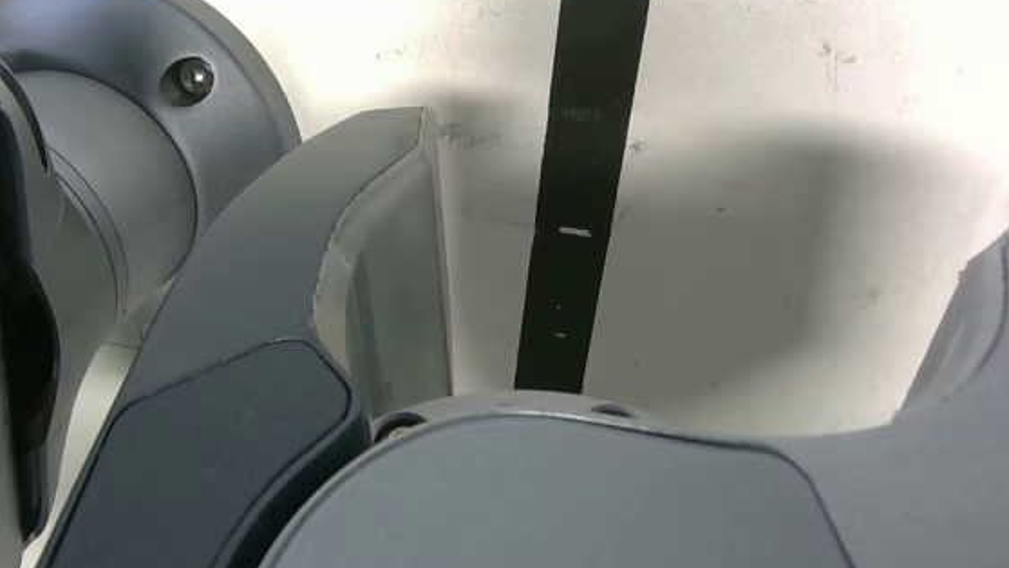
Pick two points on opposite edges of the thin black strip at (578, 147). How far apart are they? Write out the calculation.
Physical size ≈ 2.0 cm
Edge pixels: (545, 142), (623, 155)
Size in the image = √((623 - 545)² + (155 - 142)²) = 79 px
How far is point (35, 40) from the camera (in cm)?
17.3
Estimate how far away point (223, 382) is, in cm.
7.2
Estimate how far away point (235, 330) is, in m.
0.08
